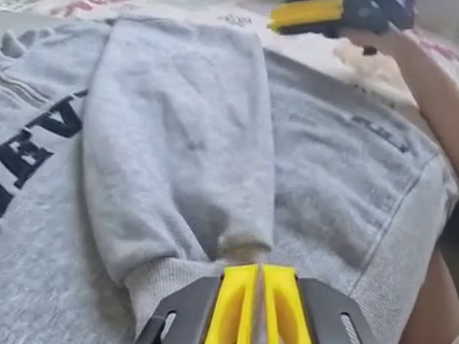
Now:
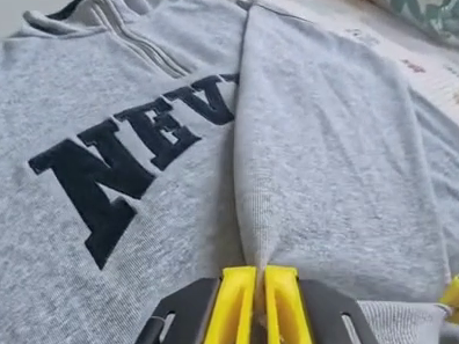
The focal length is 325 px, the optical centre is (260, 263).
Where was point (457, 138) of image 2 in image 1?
[324, 86]
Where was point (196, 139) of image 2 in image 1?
[49, 155]
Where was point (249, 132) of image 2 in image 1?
[94, 135]
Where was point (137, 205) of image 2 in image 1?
[0, 223]
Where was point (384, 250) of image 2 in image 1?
[223, 204]
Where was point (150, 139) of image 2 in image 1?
[13, 166]
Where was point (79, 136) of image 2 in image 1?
out of view
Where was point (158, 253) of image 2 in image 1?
[15, 256]
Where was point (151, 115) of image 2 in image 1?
[14, 145]
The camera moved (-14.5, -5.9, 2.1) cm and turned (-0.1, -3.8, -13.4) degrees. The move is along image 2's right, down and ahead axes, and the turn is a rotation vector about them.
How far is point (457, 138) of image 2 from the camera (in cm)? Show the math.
In image 1: (324, 86)
Lens distortion: too large to triangulate
Depth by eye ≈ 53.8 cm
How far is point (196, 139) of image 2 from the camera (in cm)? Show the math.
In image 1: (49, 155)
Lens distortion: too large to triangulate
Depth by eye ≈ 37.8 cm
